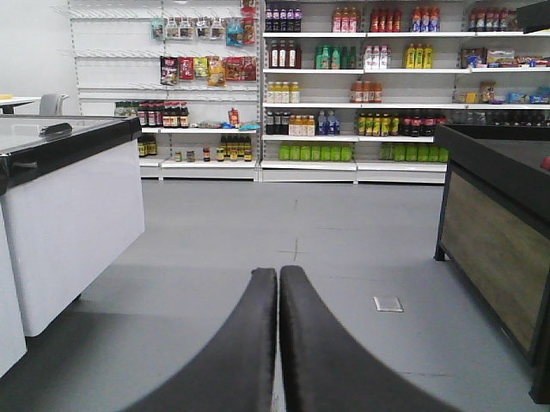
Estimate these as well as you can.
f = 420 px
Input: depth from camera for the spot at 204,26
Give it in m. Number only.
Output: 3.996
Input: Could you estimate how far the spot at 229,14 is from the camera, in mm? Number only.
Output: 3957
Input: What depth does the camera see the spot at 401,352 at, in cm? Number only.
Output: 156.3
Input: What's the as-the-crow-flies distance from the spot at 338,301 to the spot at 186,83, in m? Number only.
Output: 2.957
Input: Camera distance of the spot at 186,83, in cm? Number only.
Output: 415.0
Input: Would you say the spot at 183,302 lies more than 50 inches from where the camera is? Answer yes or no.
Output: yes
